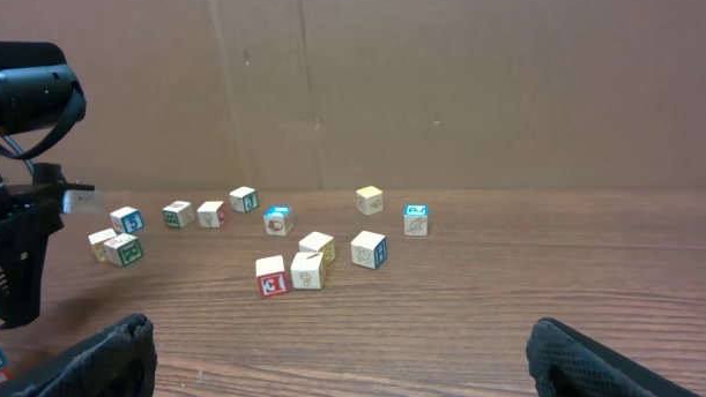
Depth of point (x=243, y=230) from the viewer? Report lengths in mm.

543 millimetres

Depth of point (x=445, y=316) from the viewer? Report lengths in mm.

357 millimetres

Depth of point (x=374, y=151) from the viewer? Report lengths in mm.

604 millimetres

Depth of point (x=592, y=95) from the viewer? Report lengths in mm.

513 millimetres

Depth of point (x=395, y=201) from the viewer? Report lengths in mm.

589 millimetres

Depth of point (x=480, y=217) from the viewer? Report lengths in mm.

523 millimetres

